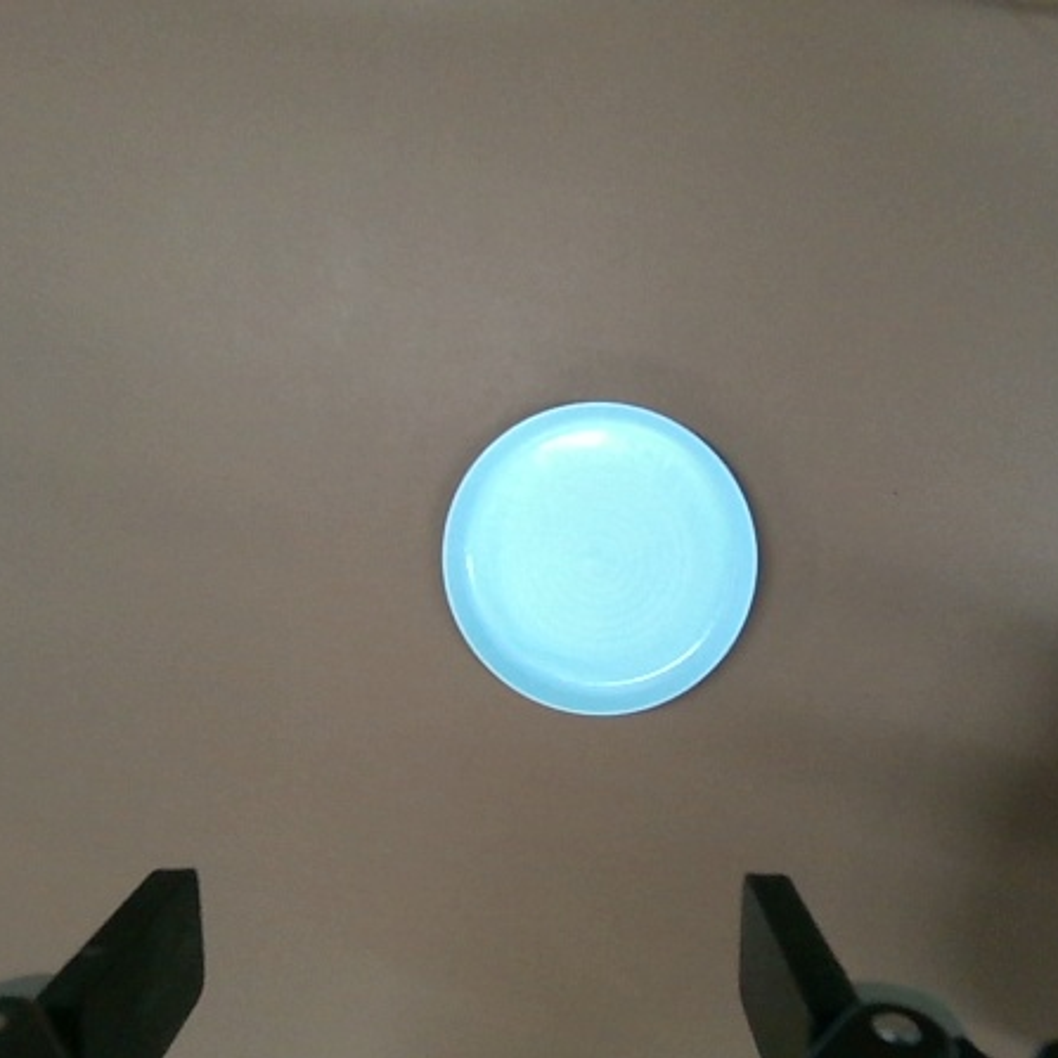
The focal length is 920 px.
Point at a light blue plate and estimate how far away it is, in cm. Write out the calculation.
Position in the image: (602, 543)
Endpoints: (443, 558), (756, 558)
Span in the image = 756 - 443 = 313 px
Actual span ~ 18.5 cm
Depth = focal length * actual span / span in the image = 920 * 18.5 / 313 = 54.4 cm
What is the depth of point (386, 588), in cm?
58.4
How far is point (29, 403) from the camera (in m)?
0.614
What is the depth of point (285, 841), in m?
0.620
